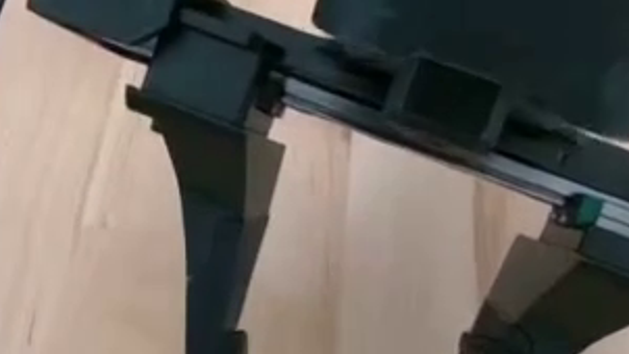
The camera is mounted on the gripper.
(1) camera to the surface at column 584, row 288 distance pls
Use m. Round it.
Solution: 0.12 m or so.
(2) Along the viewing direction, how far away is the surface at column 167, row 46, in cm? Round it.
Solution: That's 12 cm.
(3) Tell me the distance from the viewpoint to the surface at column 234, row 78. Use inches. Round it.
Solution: 5 in from the camera.
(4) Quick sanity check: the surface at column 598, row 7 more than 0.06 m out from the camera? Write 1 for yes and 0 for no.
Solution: 1
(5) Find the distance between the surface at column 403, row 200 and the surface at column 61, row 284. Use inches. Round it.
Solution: Just about 5 in.
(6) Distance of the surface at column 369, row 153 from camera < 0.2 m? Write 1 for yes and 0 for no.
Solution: 0
